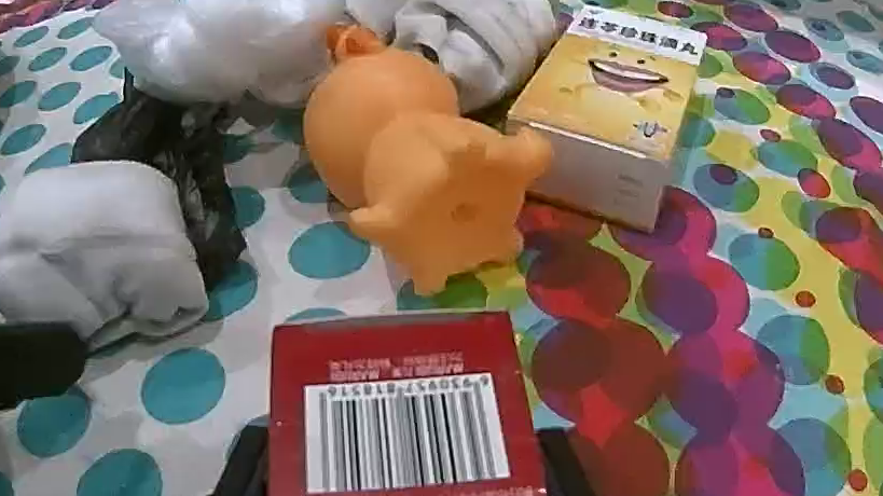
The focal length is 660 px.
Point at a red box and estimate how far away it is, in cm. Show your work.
Location: (403, 448)
Opposite edges: (268, 467), (540, 452)
Span in pixels = √((540 − 268)² + (467 − 452)²) = 272 px
Real span ≈ 4.3 cm
Distance from the camera = focal length × real span ÷ span in pixels = 660 × 4.3 ÷ 272 = 10.4 cm
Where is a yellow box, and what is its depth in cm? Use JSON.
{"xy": [607, 97], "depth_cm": 19.7}
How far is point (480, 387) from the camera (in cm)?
10.9
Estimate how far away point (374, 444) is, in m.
0.102
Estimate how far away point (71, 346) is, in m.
0.143
